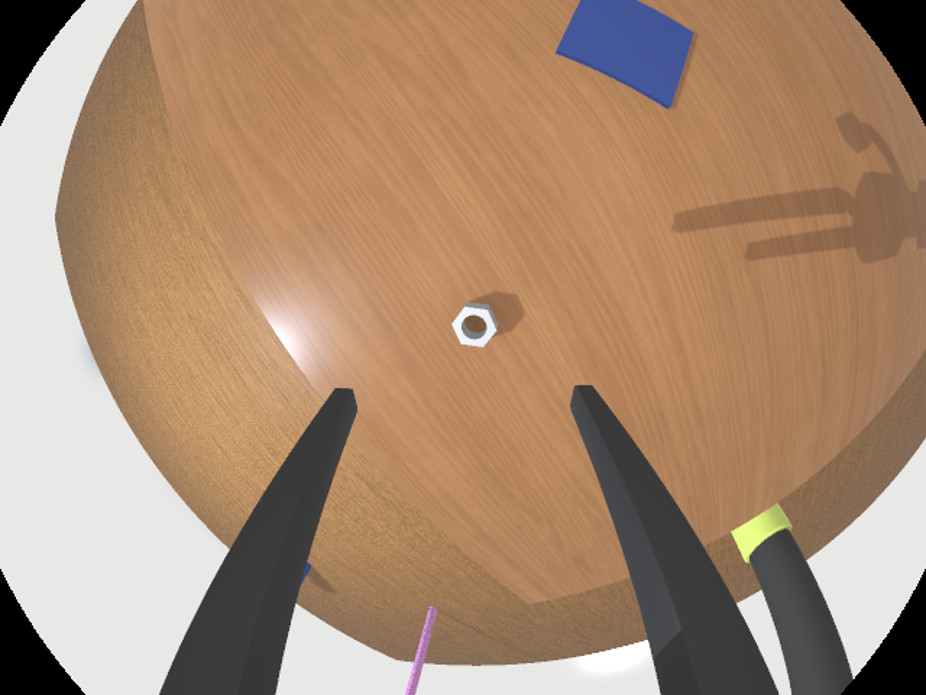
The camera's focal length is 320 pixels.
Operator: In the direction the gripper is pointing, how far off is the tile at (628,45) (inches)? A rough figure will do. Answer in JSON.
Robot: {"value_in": 4}
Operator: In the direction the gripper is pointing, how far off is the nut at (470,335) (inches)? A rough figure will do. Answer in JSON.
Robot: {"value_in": 4}
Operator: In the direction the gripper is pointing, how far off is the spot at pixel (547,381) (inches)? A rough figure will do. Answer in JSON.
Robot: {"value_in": 4}
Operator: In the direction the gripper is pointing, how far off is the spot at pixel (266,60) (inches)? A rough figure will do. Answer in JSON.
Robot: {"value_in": 7}
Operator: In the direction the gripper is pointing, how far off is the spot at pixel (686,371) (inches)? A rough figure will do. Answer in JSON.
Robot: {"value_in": 3}
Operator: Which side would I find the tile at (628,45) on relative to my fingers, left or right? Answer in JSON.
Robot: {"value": "right"}
